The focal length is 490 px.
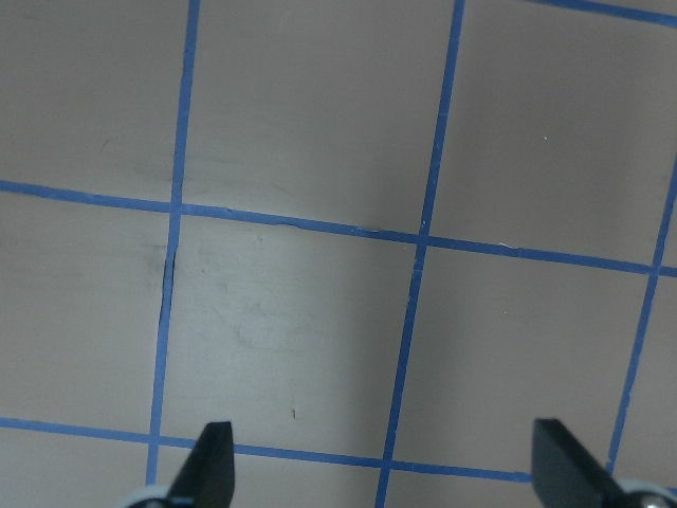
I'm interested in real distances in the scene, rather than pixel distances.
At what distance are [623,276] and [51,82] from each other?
1.910 ft

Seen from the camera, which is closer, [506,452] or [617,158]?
[617,158]

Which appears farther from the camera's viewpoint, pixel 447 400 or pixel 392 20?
pixel 447 400

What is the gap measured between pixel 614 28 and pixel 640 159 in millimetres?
127

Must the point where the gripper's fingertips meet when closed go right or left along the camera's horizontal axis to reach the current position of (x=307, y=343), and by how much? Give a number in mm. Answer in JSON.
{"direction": "left", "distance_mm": 48}

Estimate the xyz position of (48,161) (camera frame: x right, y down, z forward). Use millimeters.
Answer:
(-276, -86, 457)

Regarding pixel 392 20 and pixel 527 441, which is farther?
pixel 527 441

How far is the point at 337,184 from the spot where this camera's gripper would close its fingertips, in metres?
0.33

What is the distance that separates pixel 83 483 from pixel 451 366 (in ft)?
1.30

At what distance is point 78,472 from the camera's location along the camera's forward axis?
1.644 feet

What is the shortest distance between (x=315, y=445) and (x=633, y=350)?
342 mm

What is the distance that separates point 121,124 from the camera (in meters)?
0.46

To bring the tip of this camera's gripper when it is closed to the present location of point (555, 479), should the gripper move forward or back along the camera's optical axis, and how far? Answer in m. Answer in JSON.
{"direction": "back", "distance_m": 0.031}

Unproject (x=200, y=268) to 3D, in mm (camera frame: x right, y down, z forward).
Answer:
(-139, 15, 477)

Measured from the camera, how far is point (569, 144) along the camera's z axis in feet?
1.55

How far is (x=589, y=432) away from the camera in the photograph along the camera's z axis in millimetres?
516

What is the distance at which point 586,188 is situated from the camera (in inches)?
18.88

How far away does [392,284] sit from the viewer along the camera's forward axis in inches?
19.13

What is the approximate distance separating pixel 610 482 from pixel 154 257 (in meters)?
0.44

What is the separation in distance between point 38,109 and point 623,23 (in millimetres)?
552

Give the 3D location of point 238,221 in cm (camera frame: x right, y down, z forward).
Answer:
(-10.1, -3.0, 47.2)

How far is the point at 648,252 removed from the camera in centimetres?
49.1

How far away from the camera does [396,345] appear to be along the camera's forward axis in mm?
495

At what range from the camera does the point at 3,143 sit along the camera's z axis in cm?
45.4

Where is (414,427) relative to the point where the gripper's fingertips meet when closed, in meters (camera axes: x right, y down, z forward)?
(0.062, 0.122, 0.347)
